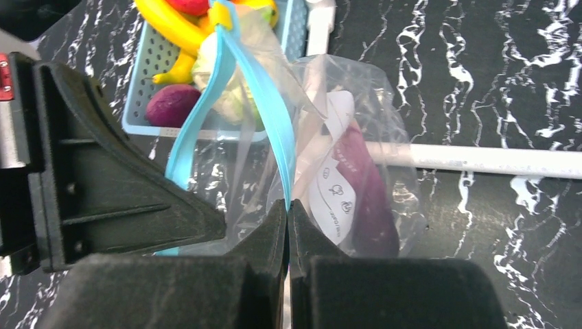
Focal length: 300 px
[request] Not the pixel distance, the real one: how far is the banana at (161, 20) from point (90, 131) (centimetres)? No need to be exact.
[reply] 29
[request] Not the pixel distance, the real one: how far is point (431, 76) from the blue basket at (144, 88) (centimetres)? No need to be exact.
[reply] 36
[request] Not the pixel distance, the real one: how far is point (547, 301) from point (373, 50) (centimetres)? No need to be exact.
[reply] 32
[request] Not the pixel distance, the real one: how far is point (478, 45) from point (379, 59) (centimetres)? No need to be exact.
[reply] 11
